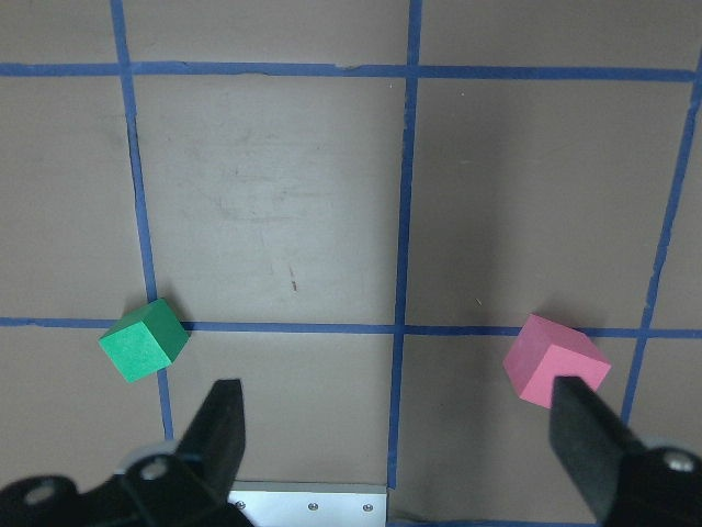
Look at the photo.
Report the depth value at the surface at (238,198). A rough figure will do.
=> 46 centimetres
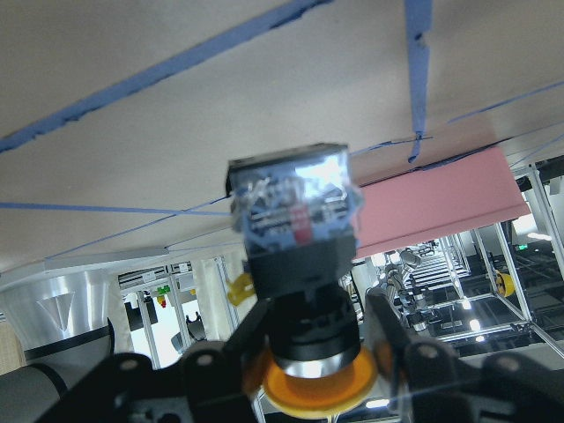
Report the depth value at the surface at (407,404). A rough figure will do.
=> 8 centimetres
